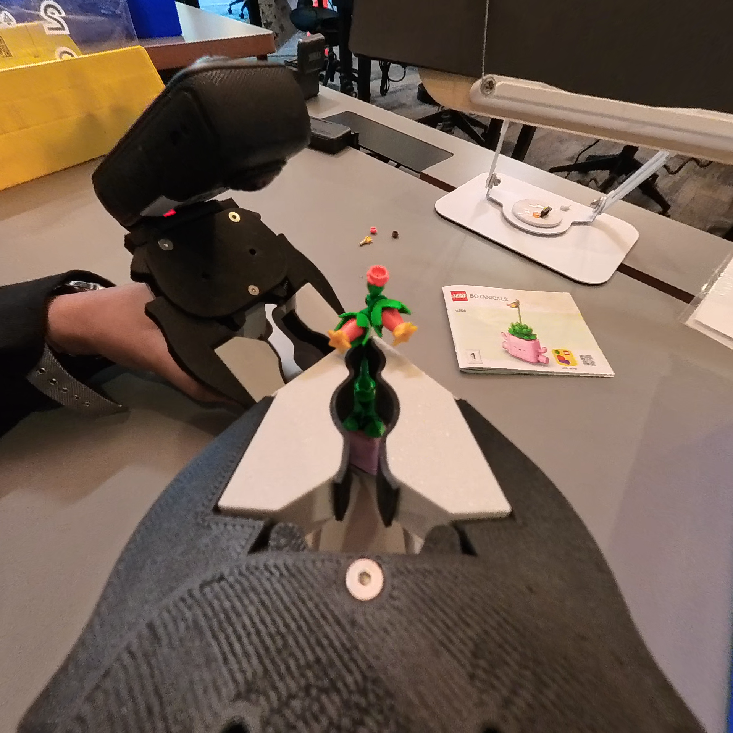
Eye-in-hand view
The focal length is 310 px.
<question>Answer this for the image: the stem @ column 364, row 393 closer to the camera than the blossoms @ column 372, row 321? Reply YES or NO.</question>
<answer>NO</answer>
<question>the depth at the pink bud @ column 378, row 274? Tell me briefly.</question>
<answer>It's 0.106 meters away.</answer>
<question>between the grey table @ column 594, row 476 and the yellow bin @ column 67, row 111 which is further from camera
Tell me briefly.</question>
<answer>The yellow bin is the farther one.</answer>
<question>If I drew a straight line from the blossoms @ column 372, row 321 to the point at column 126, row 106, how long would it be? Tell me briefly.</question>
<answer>Around 0.592 meters, point to point.</answer>
